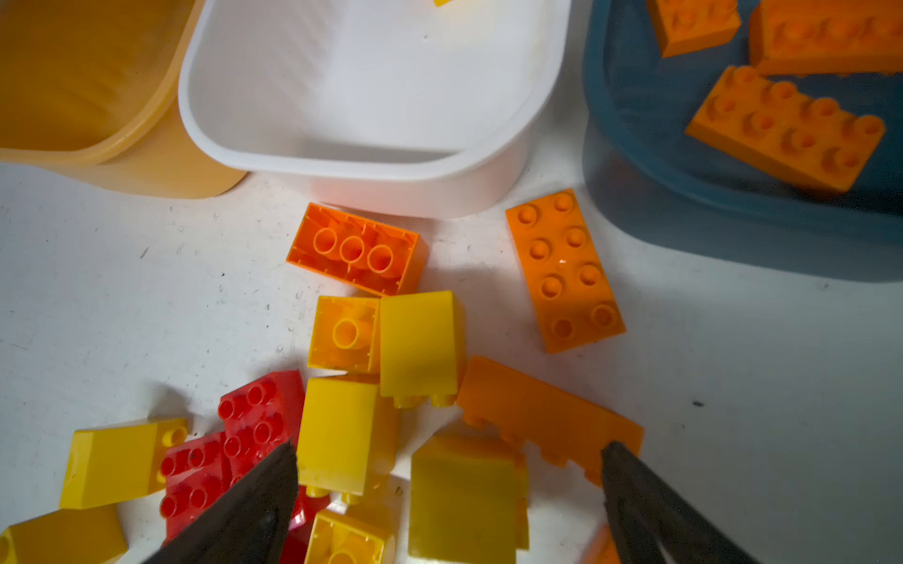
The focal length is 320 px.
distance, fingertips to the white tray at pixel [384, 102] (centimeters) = 18.5
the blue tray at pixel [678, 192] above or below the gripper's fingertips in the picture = above
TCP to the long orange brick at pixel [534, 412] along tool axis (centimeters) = 2.1
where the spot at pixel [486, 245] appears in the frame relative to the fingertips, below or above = above
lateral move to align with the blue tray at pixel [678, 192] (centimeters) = 6.4 to the right
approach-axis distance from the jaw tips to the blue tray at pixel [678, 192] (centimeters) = 2.8
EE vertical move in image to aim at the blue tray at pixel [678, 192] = up
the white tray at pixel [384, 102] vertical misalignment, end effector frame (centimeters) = 9.1 up
